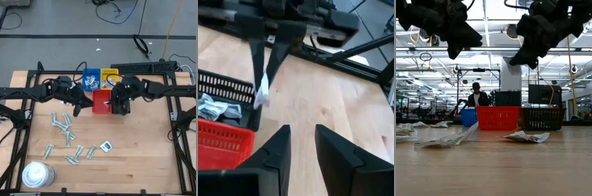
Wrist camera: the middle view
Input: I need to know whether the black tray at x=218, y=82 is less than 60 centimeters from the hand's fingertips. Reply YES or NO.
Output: YES
